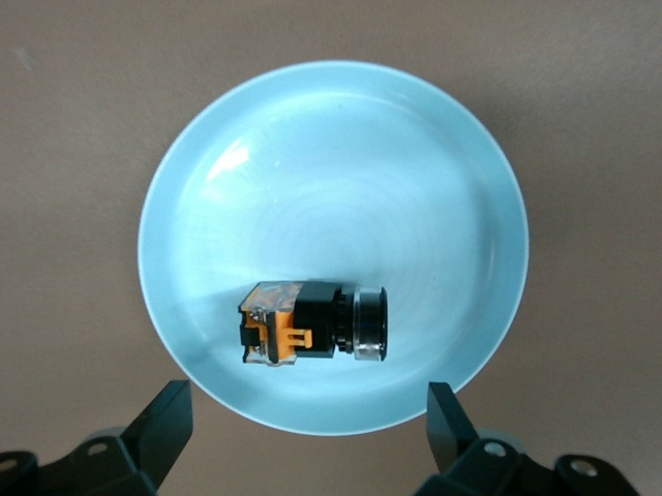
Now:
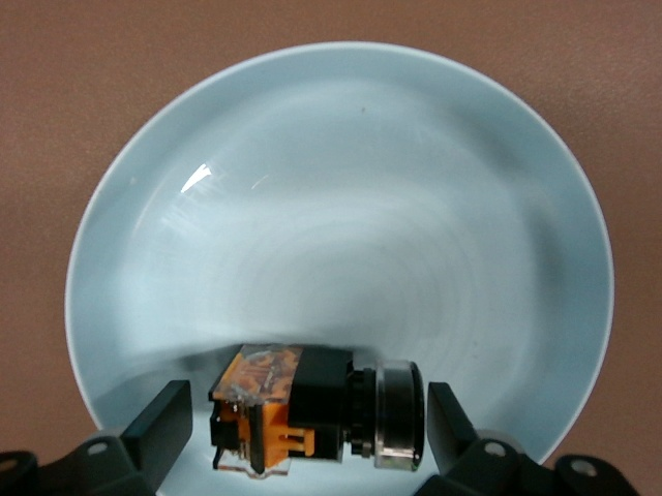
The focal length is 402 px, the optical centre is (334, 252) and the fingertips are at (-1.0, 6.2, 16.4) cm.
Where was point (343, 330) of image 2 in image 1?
[334, 270]
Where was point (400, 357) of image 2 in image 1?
[374, 285]
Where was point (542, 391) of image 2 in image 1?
[484, 314]
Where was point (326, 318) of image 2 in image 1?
[320, 261]
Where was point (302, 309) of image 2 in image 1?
[303, 255]
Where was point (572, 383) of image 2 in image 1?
[505, 306]
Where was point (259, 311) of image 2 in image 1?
[271, 257]
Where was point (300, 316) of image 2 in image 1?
[302, 260]
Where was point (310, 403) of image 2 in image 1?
[308, 312]
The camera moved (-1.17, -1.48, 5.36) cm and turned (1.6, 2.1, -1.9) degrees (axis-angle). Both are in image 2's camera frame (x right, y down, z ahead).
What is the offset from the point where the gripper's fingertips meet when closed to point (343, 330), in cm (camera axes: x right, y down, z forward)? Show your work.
Same point in image 1: (334, 270)
Lens distortion: small
Corrected for the turn = (334, 270) rotated by (-1.6, -2.1, 1.9) degrees = (318, 281)
Shift in y = 281 - 330 = -49 px
Pixels from centre = 281 - 252 = 29 px
Depth = (focal length * move down - pixels from centre * move ahead) / shift = (402 * (-1.48) - 29 * 5.36) / (-49) = (-594.96 - 155.44) / (-49) = -750.4 / (-49) = 15.3 cm
Right of the camera = (x - centre x) * depth / focal length = (343 - 334) * 15.3 / 402 = 0.3 cm
Down from the camera = (y - centre y) * depth / focal length = (330 - 252) * 15.3 / 402 = 3.0 cm
From the fingertips = (right, down, depth) - fingertips = (0.3, 3.0, 15.3) - (-1.0, 6.2, 16.4) = (1.3, -3.2, -1.1) cm
If I closed now, would that point be between the fingertips? no
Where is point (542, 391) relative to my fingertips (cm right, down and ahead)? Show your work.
Same point in image 1: (484, 314)
Lens distortion: small
Corrected for the turn = (484, 314) rotated by (-1.6, -2.1, 1.9) degrees = (466, 329)
Shift in x = 466 - 542 = -76 px
Pixels from centre = 466 - 334 = 132 px
Depth = (focal length * move right - pixels from centre * move ahead) / shift = (402 * (-1.17) - 132 * 5.36) / (-76) = (-470.34 - 707.52) / (-76) = -1177.86 / (-76) = 15.5 cm
Right of the camera = (x - centre x) * depth / focal length = (542 - 334) * 15.5 / 402 = 8.0 cm
Down from the camera = (y - centre y) * depth / focal length = (391 - 252) * 15.5 / 402 = 5.4 cm
From the fingertips = (right, down, depth) - fingertips = (8.0, 5.4, 15.5) - (-1.0, 6.2, 16.4) = (9.0, -0.8, -0.9) cm
If I closed now, would that point be between the fingertips? no
